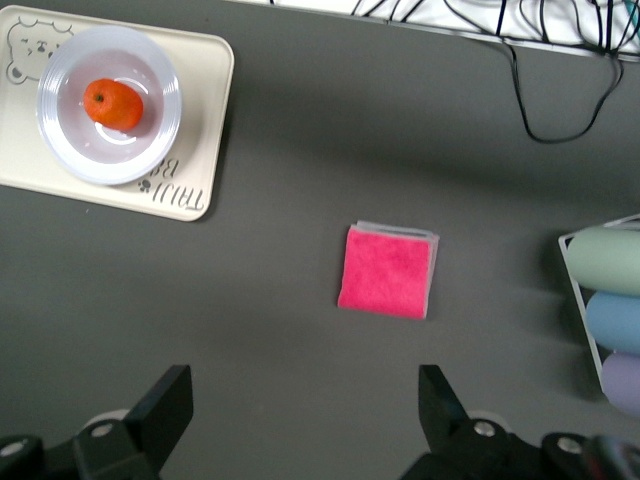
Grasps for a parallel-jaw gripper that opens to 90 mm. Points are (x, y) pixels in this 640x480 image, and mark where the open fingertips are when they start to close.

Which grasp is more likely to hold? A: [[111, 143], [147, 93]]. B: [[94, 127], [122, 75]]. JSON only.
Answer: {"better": "B", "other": "slips"}

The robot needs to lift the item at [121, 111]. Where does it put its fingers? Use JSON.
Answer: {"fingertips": [[105, 134], [129, 78]]}

